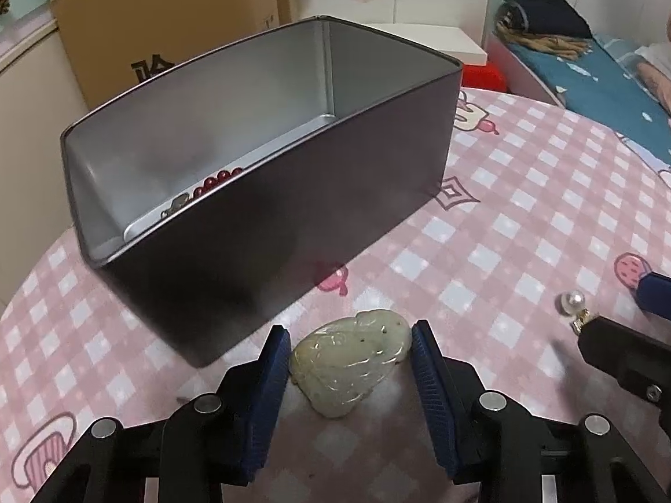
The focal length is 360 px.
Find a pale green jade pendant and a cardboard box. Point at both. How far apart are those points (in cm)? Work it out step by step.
Pale green jade pendant: pixel (348, 357), depth: about 11.5 cm
Cardboard box: pixel (168, 21), depth: about 52.9 cm
Difference in the image plane: about 59.5 cm
Depth difference = 52.9 - 11.5 = 41.4 cm
Total distance = sqrt(difference in the image plane^2 + depth difference^2) = sqrt(59.5^2 + 41.4^2) = 72.5 cm
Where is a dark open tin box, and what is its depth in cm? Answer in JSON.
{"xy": [296, 235], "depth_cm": 11.1}
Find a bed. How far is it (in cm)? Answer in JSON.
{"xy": [609, 87], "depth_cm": 88.6}
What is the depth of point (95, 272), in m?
0.068
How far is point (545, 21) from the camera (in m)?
0.922
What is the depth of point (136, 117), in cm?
13.0
